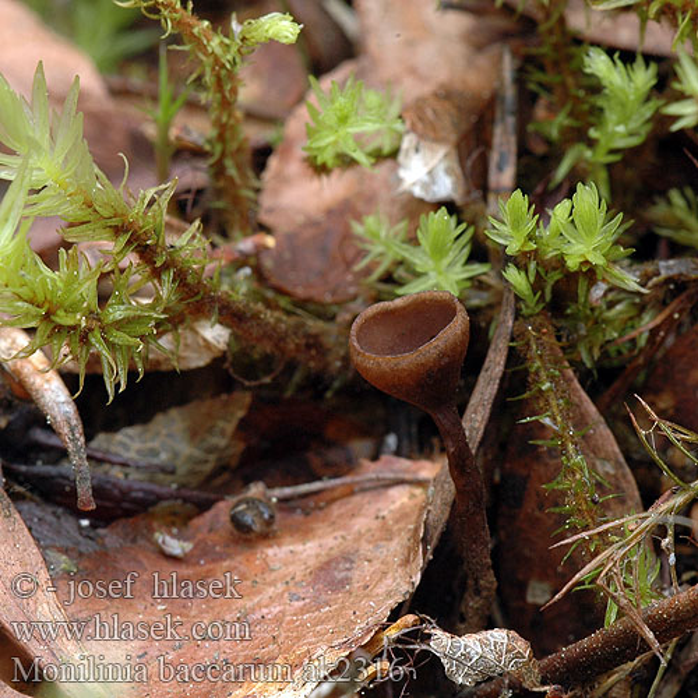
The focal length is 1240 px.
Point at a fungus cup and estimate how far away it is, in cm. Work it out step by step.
Location: (430, 383)
Edges: (399, 299), (483, 620)
Apparent size = √((483 - 399)² + (620 - 299)²) = 332 px
Actual size ≈ 1.9 cm
Depth = focal length · actual size / apparent size = 1240 · 1.9 / 332 = 7.1 cm
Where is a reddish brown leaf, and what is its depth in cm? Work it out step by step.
Location: (272, 588)
Edges: (88, 641), (420, 546)
Apparent size = √((420 - 88)² + (641 - 546)²) = 345 px
Actual size ≈ 2.1 cm
Depth = focal length · actual size / apparent size = 1240 · 2.1 / 345 = 7.5 cm
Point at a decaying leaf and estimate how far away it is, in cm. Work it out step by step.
Location: (542, 524)
Edges: (539, 652), (559, 348)
Apparent size = √((559 - 539)² + (652 - 348)²) = 305 px
Actual size ≈ 1.9 cm
Depth = focal length · actual size / apparent size = 1240 · 1.9 / 305 = 7.7 cm
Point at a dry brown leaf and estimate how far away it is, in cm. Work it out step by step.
Location: (321, 212)
Edges: (310, 299), (349, 62)
Apparent size = √((349 - 310)² + (299 - 62)²) = 240 px
Actual size ≈ 1.8 cm
Depth = focal length · actual size / apparent size = 1240 · 1.8 / 240 = 9.3 cm
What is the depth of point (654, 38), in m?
0.090
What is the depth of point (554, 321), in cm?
7.9
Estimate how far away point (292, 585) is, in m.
0.076
